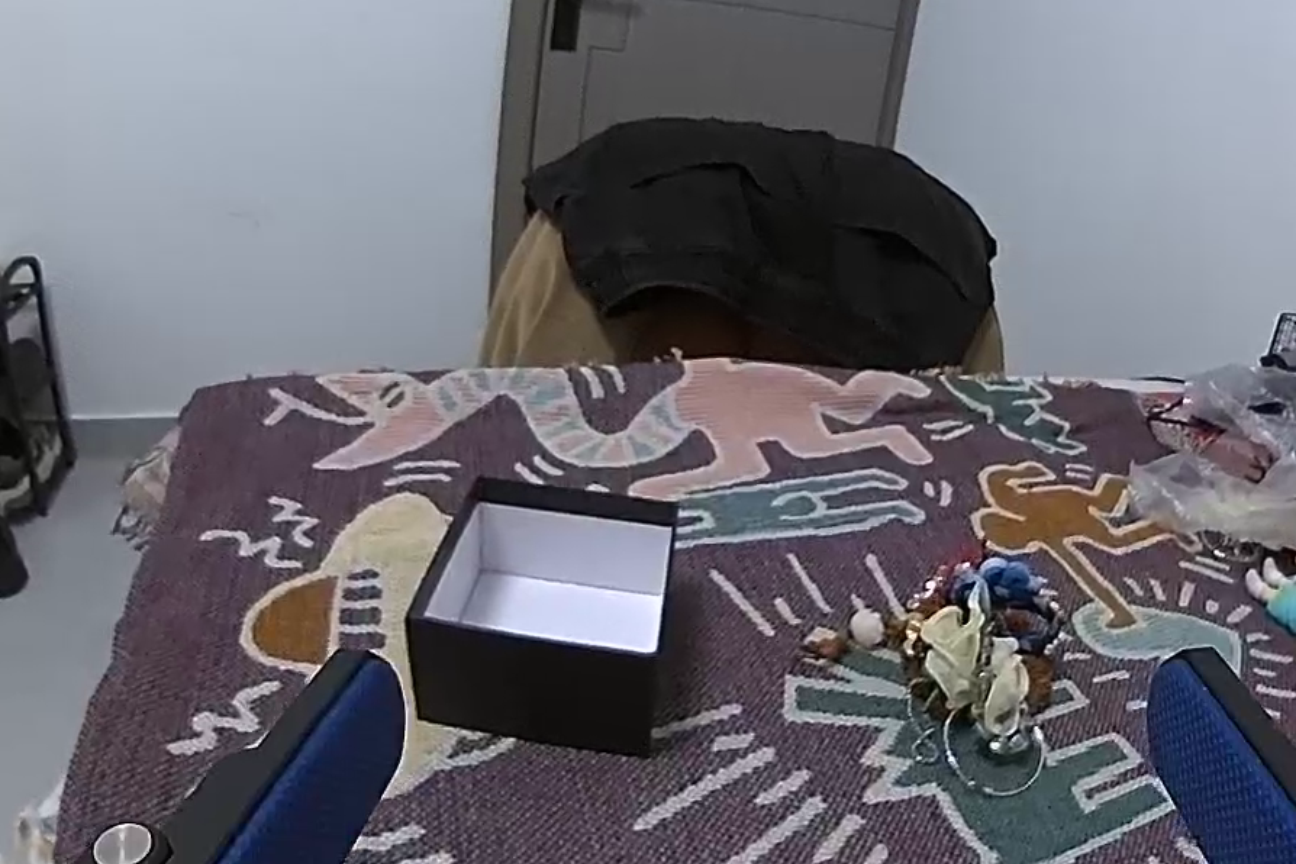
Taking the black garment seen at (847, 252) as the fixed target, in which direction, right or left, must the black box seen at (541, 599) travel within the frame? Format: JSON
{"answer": "right"}
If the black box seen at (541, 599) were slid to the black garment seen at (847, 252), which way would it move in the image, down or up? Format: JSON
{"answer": "up"}
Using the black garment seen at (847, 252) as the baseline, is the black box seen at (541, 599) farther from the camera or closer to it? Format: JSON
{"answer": "closer"}
